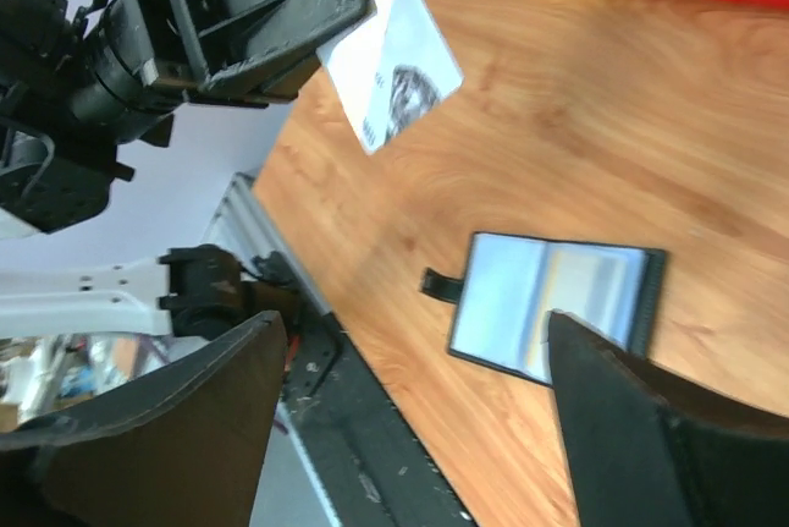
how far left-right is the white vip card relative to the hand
Left: 5 millimeters.
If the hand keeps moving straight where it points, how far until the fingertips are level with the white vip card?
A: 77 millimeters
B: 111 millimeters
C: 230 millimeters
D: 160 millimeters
B
